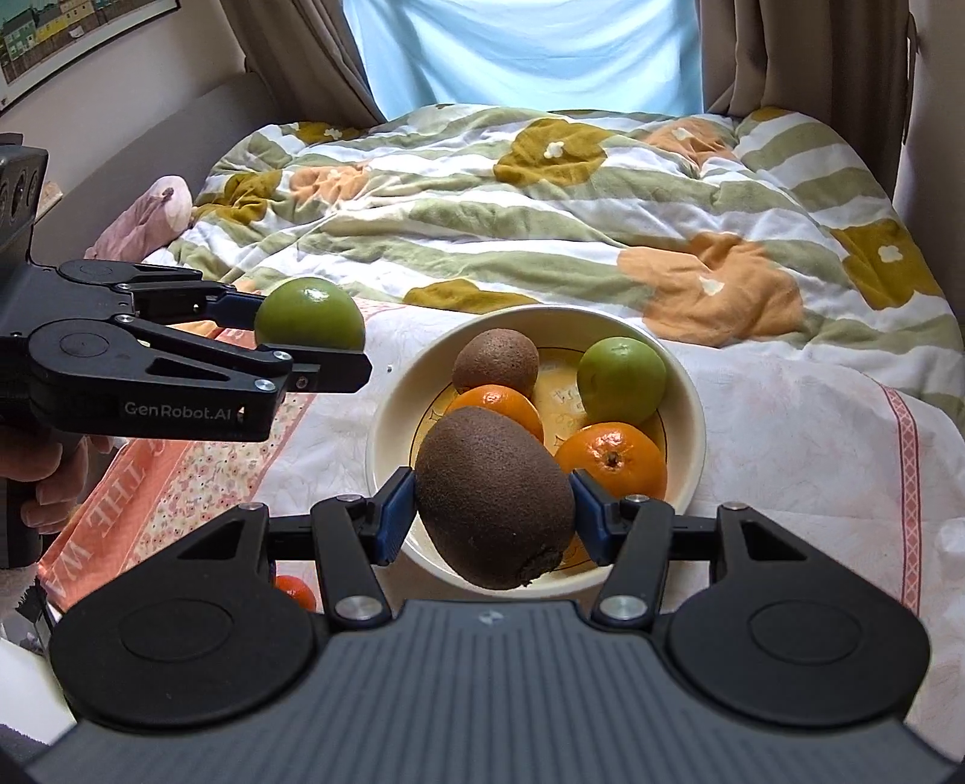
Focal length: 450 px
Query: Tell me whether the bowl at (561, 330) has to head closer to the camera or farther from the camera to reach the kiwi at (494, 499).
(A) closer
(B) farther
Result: A
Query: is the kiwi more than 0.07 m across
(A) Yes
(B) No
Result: B
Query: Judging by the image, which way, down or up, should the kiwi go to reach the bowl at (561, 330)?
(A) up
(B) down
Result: A
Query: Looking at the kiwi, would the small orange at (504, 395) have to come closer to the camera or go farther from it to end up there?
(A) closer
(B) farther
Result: A
